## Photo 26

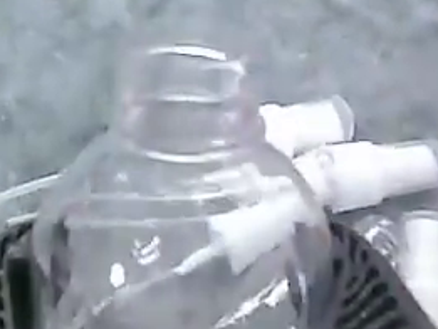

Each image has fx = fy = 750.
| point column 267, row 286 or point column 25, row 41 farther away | Point column 25, row 41. |
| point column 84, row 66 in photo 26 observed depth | 26.6 cm. |
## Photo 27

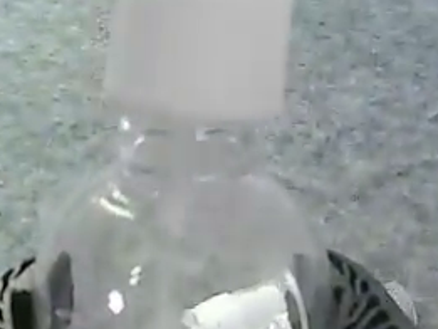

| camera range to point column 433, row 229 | 28.2 cm. |
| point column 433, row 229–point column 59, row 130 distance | 15.1 cm. |
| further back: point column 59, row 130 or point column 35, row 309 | Point column 59, row 130. |
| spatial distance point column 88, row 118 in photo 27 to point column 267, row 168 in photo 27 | 7.8 cm. |
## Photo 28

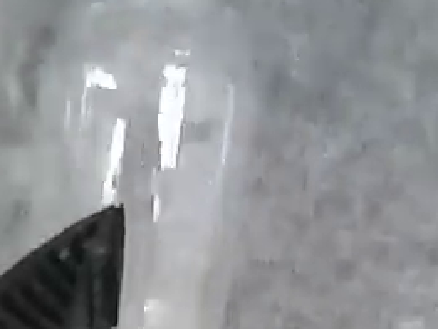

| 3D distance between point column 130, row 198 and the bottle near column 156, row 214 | 0.7 cm. |
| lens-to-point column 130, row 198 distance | 17.6 cm. |
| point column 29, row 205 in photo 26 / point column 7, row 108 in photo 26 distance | 3.6 cm. |
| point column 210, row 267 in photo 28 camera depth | 18.5 cm. |
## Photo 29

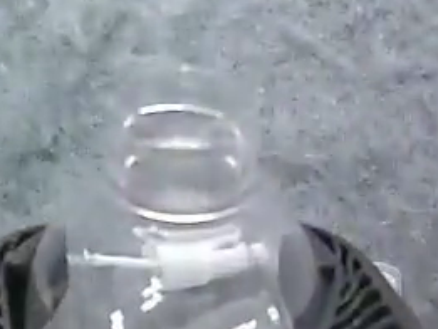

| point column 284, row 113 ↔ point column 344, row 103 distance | 2.5 cm. |
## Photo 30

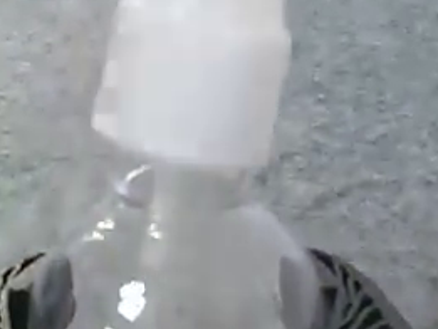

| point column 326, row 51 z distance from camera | 44.1 cm. |
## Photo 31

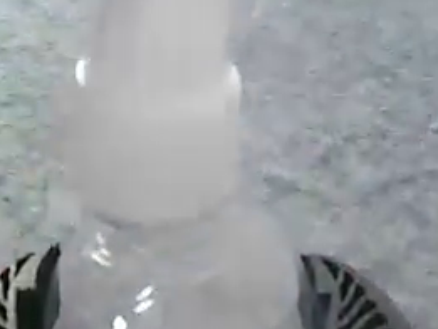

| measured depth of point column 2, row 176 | 29.4 cm. |
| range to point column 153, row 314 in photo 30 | 11.7 cm. |
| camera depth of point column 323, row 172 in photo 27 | 29.8 cm. |
